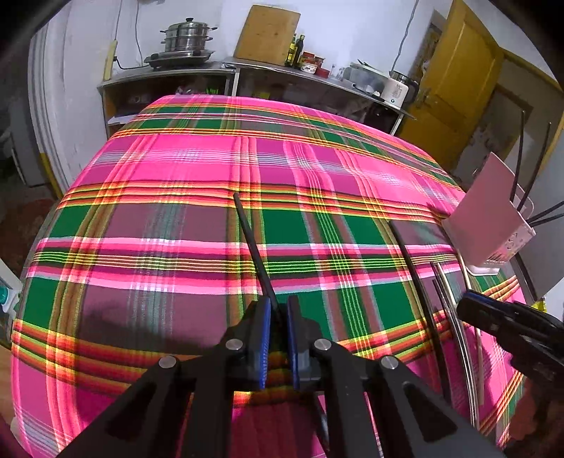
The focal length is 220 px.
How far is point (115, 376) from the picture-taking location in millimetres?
77

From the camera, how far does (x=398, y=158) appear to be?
1.189ft

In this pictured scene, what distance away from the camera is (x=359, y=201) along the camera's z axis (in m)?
0.222

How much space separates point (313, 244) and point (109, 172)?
8.57 inches

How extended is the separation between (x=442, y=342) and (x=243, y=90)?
147.5 cm

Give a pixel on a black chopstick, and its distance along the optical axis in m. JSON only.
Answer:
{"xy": [252, 247], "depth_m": 0.153}

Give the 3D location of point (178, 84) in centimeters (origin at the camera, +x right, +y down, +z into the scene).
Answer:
(-53.9, -86.6, 81.9)

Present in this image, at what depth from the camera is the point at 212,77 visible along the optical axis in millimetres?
798

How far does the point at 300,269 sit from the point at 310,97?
1.495m

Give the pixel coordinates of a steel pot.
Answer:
[185, 31]

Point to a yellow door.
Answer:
(455,81)

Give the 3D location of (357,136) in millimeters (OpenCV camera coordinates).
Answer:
(157, -223, 376)

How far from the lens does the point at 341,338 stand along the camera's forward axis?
0.126m

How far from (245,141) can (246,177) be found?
7.9cm

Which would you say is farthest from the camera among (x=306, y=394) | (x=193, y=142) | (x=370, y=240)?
(x=193, y=142)

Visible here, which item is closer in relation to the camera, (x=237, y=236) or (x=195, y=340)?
(x=195, y=340)

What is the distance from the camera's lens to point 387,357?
6.7cm

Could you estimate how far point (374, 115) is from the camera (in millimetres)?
1310

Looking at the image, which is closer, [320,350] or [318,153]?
[320,350]

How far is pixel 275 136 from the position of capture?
10.78 inches

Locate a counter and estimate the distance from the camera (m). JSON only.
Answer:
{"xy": [282, 69], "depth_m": 0.880}
